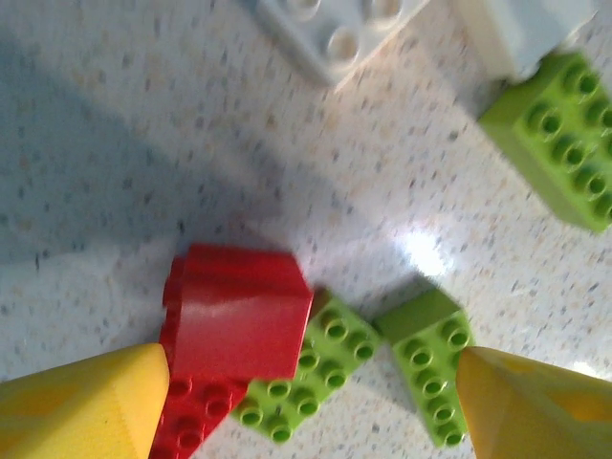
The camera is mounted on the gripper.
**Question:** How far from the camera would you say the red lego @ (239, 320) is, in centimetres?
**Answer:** Roughly 10.9 centimetres.

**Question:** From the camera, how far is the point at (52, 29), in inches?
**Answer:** About 4.1 inches.

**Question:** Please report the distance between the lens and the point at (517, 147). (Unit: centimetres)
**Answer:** Roughly 13.0 centimetres.

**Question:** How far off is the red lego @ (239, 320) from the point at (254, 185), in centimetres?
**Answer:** roughly 4.7 centimetres

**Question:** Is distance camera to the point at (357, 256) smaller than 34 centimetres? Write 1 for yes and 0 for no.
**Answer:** 1

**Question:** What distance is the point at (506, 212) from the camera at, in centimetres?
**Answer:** Around 15.3 centimetres.

